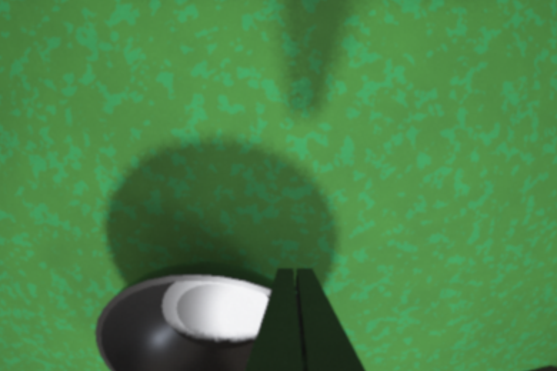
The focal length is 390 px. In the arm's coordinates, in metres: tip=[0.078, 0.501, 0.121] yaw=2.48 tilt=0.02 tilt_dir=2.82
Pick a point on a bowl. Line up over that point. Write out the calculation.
Bowl: pixel (184, 328)
Spot straight below the gripper: (287, 212)
Gap right in the image ≈ -0.057 m
Gap up in the image ≈ -0.077 m
Image right, in the arm's axes = (cos(yaw), sin(yaw)) = (cos(2.48), sin(2.48)) = (-0.789, 0.614)
Image up, in the arm's axes = (-sin(yaw), cos(yaw)) = (-0.614, -0.789)
Move = gap right × image right + gap up × image up = -0.057 × (-0.789, 0.614) + (-0.077) × (-0.614, -0.789) = (0.092, 0.026) m
Goal = tip + move = (0.078, 0.501) + (0.092, 0.026) = (0.170, 0.527) m
Distance to move = √(0.092² + 0.026²) = 0.096 m
Already lined up (within 0.02 m)? 0.096 ≥ 0.02, so no
